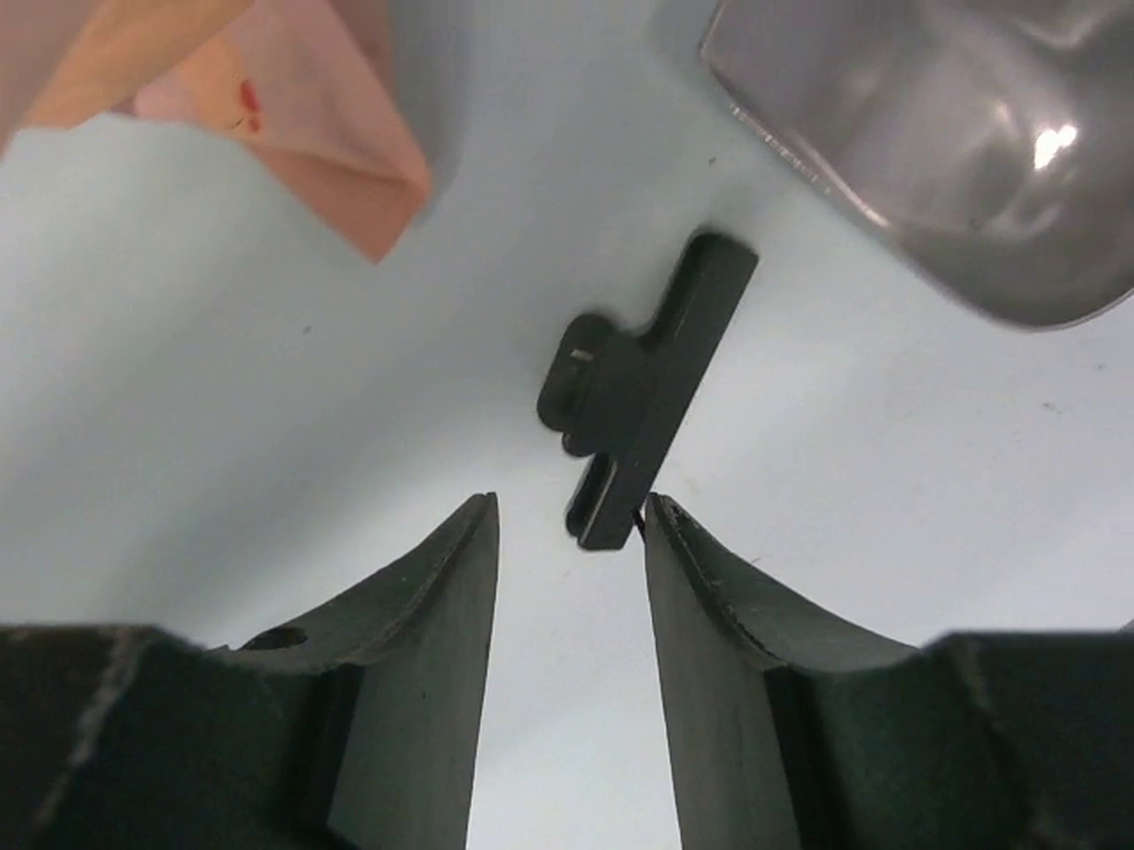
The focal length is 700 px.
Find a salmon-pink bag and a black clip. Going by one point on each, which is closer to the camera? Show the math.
Salmon-pink bag: pixel (286, 78), depth: about 14.4 cm
Black clip: pixel (621, 388), depth: about 19.5 cm
Comparison: 14.4 < 19.5
Closer: salmon-pink bag
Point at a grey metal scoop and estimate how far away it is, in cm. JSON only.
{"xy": [966, 123], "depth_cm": 19.2}
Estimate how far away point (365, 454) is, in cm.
20.0
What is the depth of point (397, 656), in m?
0.068
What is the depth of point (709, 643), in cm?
7.7
